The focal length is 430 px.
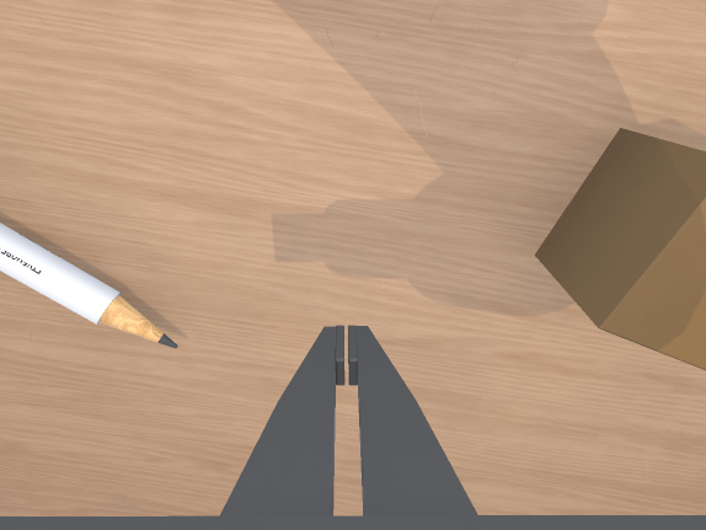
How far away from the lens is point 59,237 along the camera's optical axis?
0.180 meters

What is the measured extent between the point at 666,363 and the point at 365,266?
146 millimetres

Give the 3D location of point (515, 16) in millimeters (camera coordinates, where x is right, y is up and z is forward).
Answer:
(53, 81, 143)

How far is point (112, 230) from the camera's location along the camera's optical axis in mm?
178

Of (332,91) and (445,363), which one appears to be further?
(445,363)

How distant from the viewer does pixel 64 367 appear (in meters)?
0.210

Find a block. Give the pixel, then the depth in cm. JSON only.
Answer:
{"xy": [652, 249], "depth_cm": 12.4}

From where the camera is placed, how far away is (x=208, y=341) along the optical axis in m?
0.202

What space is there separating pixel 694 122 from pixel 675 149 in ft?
0.137

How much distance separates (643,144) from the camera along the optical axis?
14.3 centimetres

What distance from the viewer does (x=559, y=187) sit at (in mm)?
168

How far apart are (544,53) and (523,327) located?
0.363ft

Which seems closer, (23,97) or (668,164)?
(668,164)

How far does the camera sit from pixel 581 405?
0.704ft

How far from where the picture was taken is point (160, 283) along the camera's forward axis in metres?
0.188

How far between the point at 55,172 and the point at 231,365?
11.2cm

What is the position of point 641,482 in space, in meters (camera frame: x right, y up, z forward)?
(0.154, -0.117, 0.237)

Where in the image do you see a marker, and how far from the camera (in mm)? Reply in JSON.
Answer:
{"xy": [43, 271], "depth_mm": 171}

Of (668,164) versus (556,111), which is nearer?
(668,164)
